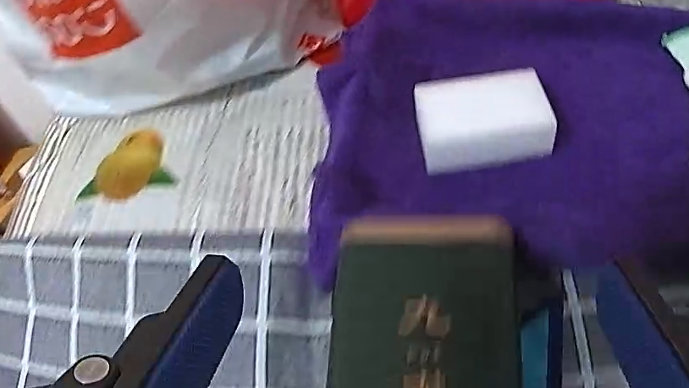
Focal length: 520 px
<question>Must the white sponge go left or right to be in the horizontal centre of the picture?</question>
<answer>left</answer>
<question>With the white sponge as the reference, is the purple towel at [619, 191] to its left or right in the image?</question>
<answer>right</answer>
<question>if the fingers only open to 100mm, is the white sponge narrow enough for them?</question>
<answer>Yep</answer>
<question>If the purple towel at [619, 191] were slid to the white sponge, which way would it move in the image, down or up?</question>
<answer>up</answer>
